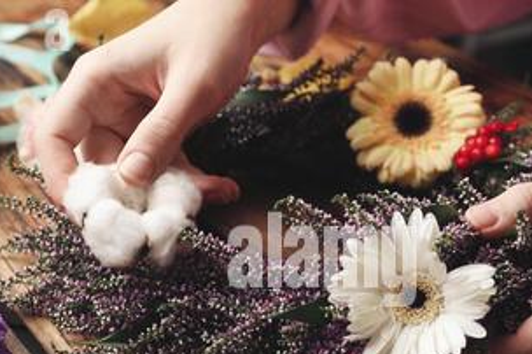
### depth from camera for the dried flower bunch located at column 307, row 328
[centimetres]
78.3 centimetres

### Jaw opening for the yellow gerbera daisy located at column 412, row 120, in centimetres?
8.2 centimetres

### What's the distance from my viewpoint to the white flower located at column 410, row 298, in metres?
0.770 metres

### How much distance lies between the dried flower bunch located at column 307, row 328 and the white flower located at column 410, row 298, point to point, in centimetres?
5.5 centimetres

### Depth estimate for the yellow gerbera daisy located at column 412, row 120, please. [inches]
38.4 inches

